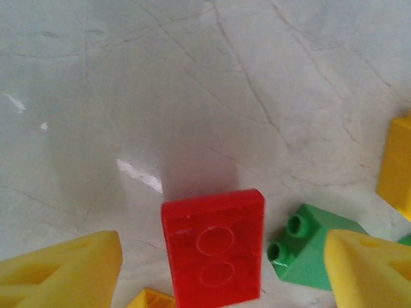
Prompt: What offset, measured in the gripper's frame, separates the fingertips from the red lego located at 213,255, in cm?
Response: 0.3 left; 0.3 down; 0.2 back

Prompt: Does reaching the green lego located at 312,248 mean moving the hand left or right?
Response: right

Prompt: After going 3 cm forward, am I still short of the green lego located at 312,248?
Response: Nope

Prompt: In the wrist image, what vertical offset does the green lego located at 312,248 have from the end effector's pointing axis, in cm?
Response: 1.7 down

